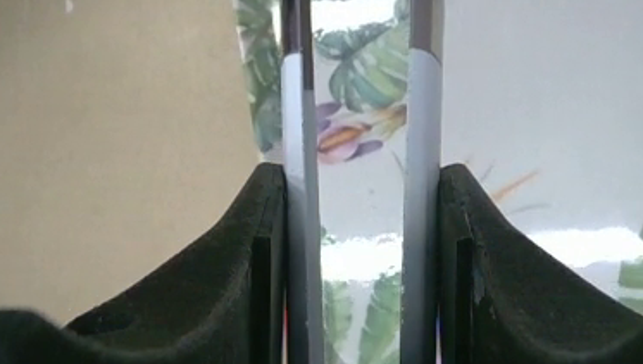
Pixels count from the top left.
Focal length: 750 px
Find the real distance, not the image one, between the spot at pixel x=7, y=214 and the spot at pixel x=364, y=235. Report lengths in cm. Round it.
21 centimeters
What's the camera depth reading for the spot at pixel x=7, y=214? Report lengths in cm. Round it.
43 centimeters
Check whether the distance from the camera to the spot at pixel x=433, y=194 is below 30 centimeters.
Yes
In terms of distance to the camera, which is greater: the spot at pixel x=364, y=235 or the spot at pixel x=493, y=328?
The spot at pixel x=364, y=235
